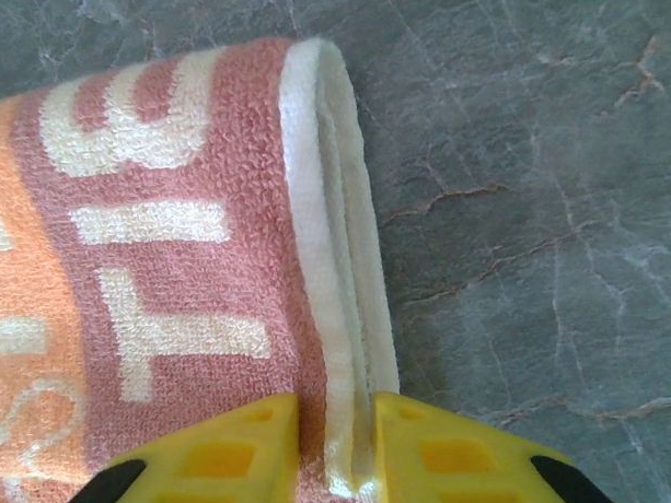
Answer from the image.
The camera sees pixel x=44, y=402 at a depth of 11.6 centimeters.
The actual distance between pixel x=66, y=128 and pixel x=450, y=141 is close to 8.1 centimeters.
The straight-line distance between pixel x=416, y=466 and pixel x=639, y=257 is 6.3 centimeters.
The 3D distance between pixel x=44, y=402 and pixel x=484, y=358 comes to 11.6 centimeters.
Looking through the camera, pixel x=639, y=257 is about 8.6 centimeters away.
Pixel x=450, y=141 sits 9.2 centimeters from the camera.
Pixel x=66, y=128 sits 8.9 centimeters from the camera.
